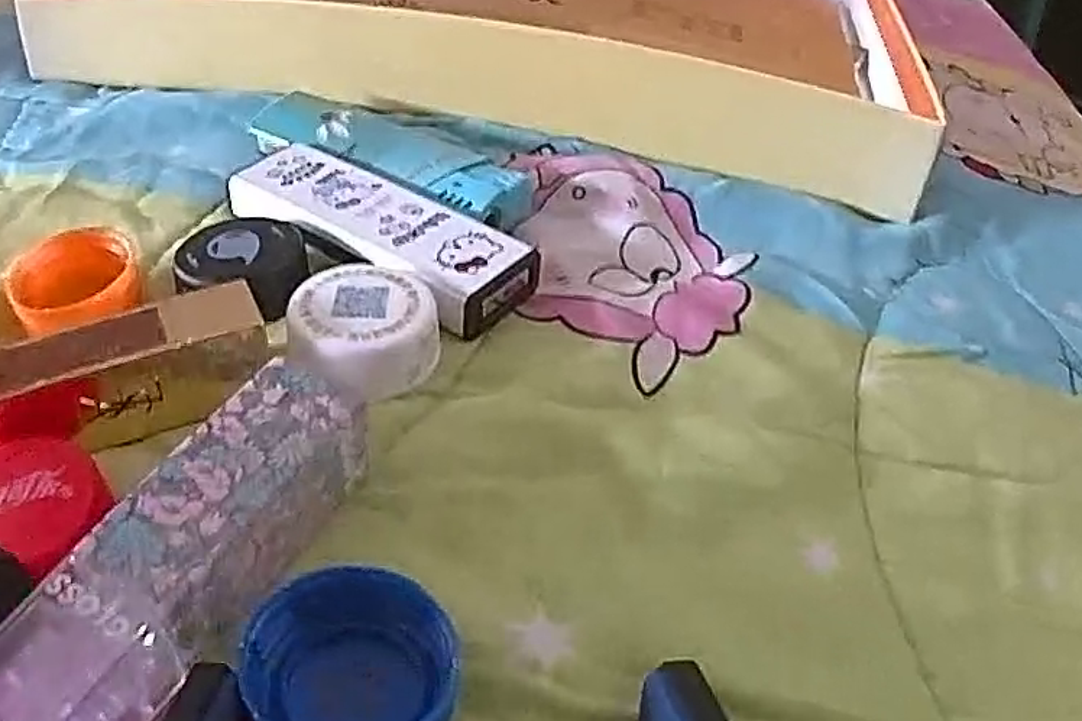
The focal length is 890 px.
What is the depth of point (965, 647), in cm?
13.3
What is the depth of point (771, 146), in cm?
22.3
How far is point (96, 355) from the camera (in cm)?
15.3
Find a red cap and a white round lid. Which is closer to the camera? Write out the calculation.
Red cap: pixel (28, 494), depth ~ 13.5 cm
White round lid: pixel (366, 332), depth ~ 16.3 cm
Comparison: 13.5 < 16.3
Closer: red cap
